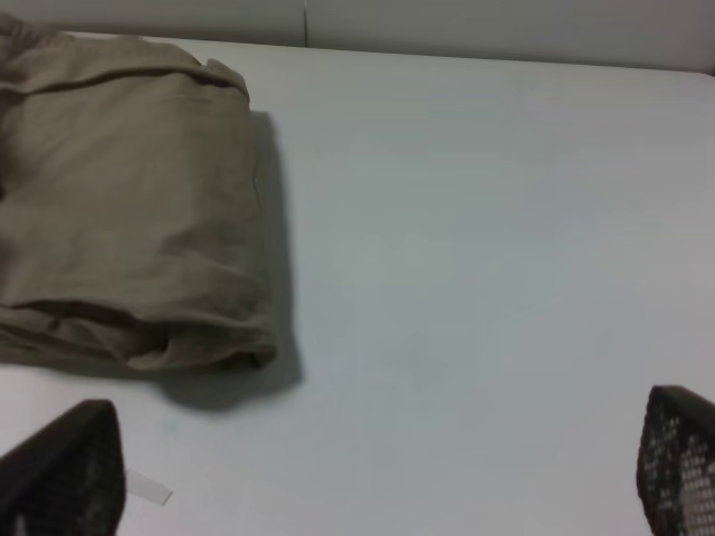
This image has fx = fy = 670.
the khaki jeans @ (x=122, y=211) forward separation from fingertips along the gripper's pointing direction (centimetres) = 27.0
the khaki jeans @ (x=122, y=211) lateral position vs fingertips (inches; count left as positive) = +5.3
